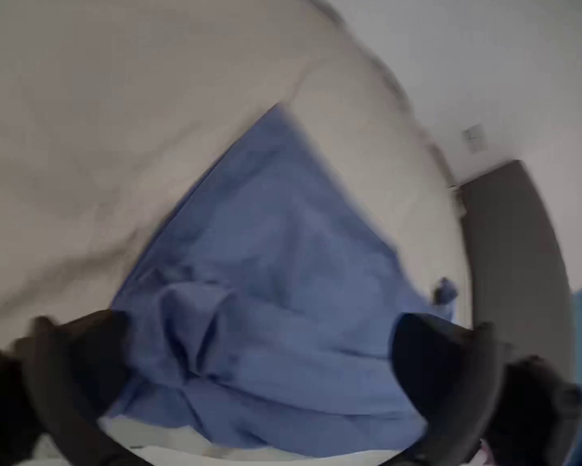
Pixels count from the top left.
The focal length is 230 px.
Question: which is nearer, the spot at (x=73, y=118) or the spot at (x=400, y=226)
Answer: the spot at (x=73, y=118)

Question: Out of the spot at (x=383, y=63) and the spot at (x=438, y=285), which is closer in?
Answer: the spot at (x=438, y=285)

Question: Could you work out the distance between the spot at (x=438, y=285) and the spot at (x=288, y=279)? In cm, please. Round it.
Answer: around 48 centimetres

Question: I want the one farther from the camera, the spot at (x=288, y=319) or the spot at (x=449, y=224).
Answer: the spot at (x=449, y=224)

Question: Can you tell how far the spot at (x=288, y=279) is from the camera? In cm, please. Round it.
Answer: around 19 centimetres

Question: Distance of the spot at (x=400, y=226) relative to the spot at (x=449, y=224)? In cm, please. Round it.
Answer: around 54 centimetres

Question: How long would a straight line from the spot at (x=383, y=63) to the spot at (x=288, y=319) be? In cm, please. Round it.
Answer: around 115 centimetres

